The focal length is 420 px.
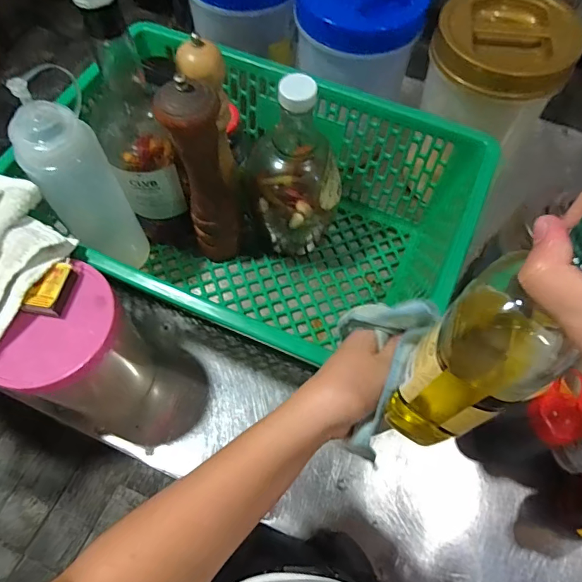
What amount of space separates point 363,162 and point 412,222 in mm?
121

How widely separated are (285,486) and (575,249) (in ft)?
0.802

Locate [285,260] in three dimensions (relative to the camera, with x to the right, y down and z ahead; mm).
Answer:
(-7, -45, 649)

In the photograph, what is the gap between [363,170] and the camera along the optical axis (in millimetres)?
632

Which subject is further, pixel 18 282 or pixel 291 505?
pixel 291 505

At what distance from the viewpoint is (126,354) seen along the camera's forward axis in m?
0.578

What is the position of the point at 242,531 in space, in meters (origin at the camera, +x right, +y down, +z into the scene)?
(-0.035, 0.178, 0.299)

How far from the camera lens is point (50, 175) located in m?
0.473

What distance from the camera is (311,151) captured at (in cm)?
51.9

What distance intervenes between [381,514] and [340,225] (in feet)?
1.369

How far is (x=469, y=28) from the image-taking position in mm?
513

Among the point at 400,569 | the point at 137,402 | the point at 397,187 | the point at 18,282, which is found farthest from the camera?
the point at 397,187

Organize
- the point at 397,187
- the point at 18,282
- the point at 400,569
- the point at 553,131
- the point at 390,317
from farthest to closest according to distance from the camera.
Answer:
the point at 553,131 > the point at 397,187 > the point at 400,569 > the point at 18,282 > the point at 390,317

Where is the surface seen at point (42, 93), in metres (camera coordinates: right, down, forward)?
(-0.238, -0.188, 0.428)

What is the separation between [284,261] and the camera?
2.120 feet

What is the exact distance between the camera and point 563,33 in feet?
1.642

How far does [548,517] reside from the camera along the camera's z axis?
478 millimetres

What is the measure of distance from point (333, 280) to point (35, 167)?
1.275 ft

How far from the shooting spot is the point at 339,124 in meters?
0.606

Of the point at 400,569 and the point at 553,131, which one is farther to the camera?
the point at 553,131

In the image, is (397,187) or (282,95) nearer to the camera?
(282,95)

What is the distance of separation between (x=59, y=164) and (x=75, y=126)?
0.154ft

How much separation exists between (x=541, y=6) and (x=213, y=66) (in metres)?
0.387
